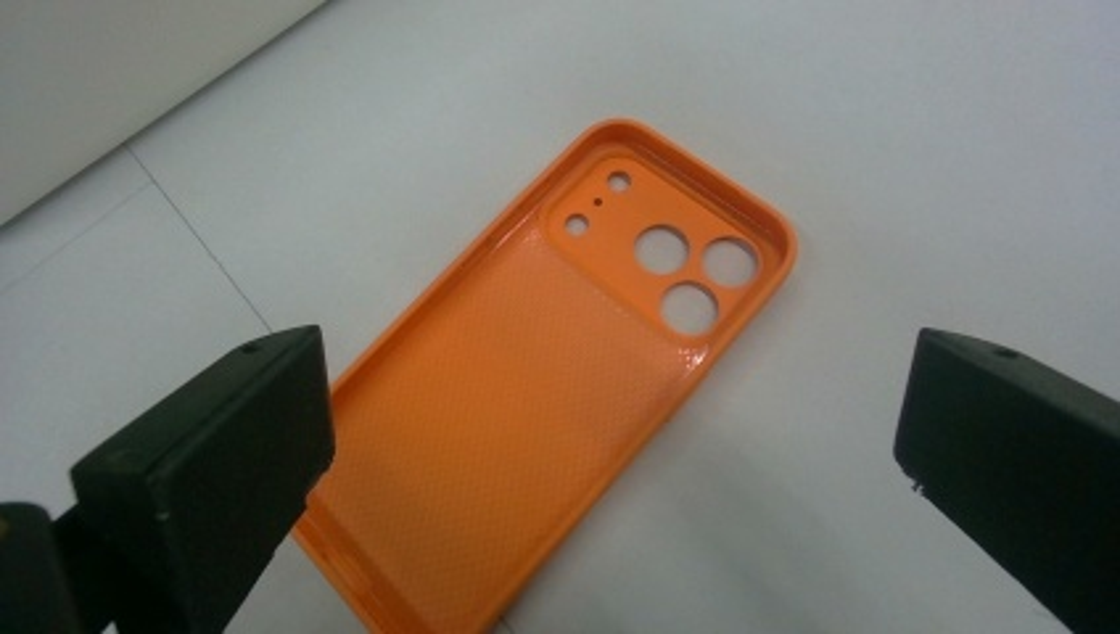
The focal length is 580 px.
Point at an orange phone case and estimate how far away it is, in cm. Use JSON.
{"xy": [556, 397], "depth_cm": 16.2}
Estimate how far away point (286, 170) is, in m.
0.202
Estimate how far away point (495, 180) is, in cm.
19.2
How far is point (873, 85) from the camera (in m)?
0.192
